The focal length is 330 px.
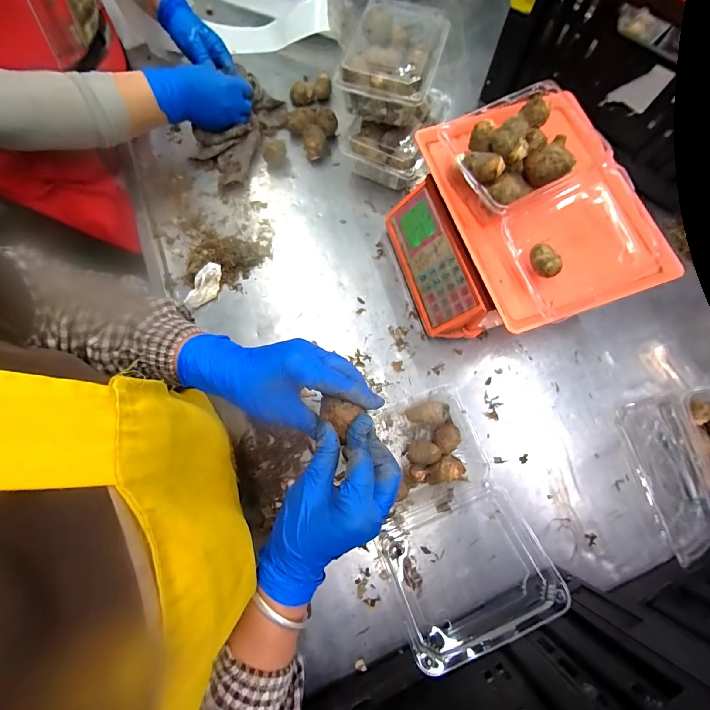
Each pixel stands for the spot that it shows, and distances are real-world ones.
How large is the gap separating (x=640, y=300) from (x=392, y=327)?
390 mm

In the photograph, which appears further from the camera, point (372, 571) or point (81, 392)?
point (372, 571)

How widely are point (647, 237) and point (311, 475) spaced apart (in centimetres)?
45.4

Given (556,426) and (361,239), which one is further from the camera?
(361,239)

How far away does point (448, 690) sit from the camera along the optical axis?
34.3cm

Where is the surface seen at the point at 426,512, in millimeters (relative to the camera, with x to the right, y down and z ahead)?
(95, 209, 439)

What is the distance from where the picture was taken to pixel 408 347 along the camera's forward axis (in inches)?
19.48

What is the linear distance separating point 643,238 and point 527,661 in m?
0.47

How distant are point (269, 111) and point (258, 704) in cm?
75.7

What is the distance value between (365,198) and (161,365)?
0.42 metres

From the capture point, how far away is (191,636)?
0.566 feet

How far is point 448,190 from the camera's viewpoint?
427 mm

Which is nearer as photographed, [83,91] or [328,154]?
[83,91]

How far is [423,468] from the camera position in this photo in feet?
1.40

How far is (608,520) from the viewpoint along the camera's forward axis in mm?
437

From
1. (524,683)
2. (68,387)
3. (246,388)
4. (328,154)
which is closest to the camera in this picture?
(68,387)

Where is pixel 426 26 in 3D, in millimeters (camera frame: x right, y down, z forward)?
(101, -462, 466)

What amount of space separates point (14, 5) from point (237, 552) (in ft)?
2.38

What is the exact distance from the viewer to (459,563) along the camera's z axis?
42.6cm

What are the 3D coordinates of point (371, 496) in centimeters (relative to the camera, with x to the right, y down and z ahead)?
(1.3, 10.7, 25.1)

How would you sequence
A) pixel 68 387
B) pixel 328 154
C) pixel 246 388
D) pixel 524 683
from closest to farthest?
pixel 68 387, pixel 246 388, pixel 524 683, pixel 328 154

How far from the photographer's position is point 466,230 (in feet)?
1.35

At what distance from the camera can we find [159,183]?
0.56 m
